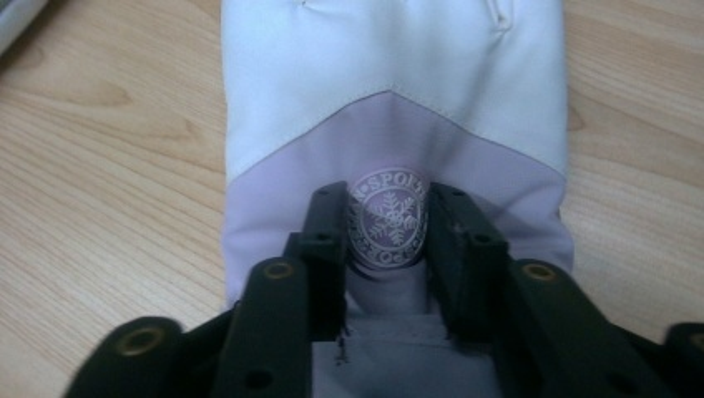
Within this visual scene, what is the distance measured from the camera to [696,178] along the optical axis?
0.12 metres

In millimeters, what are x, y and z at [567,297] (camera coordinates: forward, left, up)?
(62, -37, -17)

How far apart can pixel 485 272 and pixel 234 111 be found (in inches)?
2.99

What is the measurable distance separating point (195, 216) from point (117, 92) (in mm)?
68

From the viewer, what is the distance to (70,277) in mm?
132

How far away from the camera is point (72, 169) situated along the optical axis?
0.470ft

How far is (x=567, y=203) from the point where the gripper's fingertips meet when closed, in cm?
6.3

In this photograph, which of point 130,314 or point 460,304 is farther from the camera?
point 130,314

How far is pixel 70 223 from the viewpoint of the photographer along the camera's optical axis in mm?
138

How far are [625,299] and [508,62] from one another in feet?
0.27

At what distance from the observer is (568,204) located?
0.389ft

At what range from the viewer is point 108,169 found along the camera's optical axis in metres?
0.14

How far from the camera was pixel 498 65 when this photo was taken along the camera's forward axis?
0.294 feet

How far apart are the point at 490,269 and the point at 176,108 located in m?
0.13

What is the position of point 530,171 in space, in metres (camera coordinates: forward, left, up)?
(0.091, -0.045, 0.007)

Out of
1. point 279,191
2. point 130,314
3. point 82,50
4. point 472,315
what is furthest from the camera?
point 82,50

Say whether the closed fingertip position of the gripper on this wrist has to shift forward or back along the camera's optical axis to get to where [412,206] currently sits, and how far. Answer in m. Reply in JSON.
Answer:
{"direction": "back", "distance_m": 0.023}

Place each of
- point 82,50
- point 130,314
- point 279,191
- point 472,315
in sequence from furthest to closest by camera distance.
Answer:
point 82,50, point 130,314, point 279,191, point 472,315

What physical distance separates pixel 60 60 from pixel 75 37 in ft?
0.04

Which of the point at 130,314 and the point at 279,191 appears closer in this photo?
the point at 279,191

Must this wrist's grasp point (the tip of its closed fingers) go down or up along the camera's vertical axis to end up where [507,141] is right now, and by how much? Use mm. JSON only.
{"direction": "up", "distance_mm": 20}

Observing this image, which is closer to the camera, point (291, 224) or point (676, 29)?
point (291, 224)

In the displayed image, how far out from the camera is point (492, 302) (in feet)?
0.23

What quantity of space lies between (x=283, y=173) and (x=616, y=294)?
10.7cm

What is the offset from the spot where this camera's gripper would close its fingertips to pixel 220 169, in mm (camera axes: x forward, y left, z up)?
(24, 58, 17)

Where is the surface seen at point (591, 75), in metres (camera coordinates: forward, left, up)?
(0.129, -0.087, 0.044)

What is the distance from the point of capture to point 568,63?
0.13 meters
